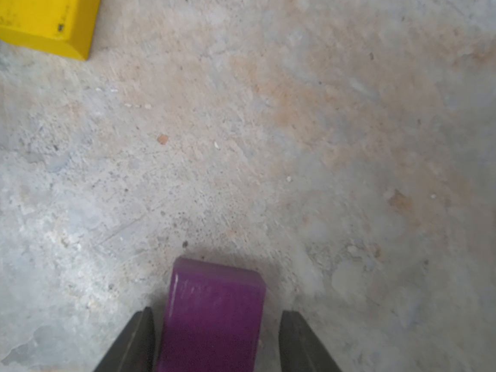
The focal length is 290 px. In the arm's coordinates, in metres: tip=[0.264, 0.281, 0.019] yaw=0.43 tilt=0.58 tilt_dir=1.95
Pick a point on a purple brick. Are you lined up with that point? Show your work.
Purple brick: at (217, 296)
Spot straight below the gripper: (220, 321)
Offset right in the picture ≈ -0.002 m
Offset up in the picture ≈ 0.011 m
Picture right, in the arm's axes = (cos(yaw), sin(yaw)) = (cos(0.43), sin(0.43)) = (0.909, 0.417)
Picture up, in the arm's axes = (-sin(yaw), cos(yaw)) = (-0.417, 0.909)
Move = offset right * picture right + offset up * picture up = -0.002 * (0.909, 0.417) + 0.011 * (-0.417, 0.909) = (-0.006, 0.009) m
Goal = tip + move = (0.264, 0.281) + (-0.006, 0.009) = (0.258, 0.290) m
Distance to move = sqrt((-0.006)^2 + 0.009^2) = 0.011 m
Lined up (within 0.02 m)? 0.011 < 0.02, so yes
